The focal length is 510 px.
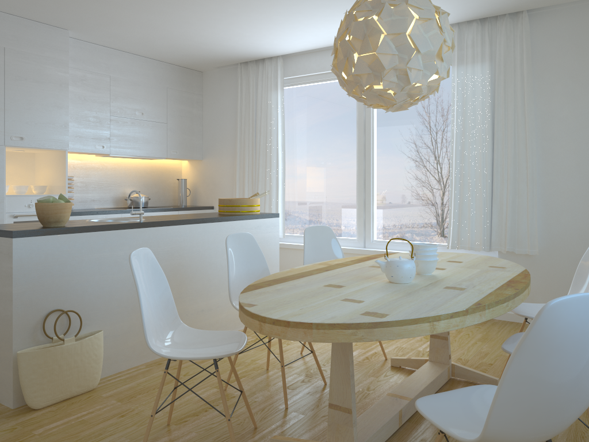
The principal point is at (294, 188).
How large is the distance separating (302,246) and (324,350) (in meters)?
2.09

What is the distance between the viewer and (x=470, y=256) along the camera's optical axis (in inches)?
133

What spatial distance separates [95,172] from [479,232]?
4159mm

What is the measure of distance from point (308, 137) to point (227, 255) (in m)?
3.04

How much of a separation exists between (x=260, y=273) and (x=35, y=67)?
120 inches

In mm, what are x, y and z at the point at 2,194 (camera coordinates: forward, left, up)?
(4396, 2526, -51)

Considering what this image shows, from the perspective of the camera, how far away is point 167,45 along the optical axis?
544 cm

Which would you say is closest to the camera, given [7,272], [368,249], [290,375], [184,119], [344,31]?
[344,31]

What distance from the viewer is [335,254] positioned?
3.82 metres

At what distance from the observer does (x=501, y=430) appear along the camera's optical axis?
1.35m

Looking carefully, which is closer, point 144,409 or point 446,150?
point 144,409

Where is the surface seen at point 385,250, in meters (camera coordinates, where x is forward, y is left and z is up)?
(5.24, -0.93, -0.63)

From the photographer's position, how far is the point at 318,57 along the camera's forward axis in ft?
18.6

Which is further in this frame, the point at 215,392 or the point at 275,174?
the point at 275,174

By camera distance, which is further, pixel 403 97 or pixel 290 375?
pixel 290 375

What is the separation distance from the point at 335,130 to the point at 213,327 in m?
2.63

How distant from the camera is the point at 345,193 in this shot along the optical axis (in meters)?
5.57

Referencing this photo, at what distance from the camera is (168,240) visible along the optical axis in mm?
3601

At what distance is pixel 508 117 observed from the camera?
4.46 metres

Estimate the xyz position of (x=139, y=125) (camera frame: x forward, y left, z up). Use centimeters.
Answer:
(584, 178, 73)

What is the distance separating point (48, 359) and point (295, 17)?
3.32m

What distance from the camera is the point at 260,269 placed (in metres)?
3.24

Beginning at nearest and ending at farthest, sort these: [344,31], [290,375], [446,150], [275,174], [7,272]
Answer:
[344,31]
[7,272]
[290,375]
[446,150]
[275,174]
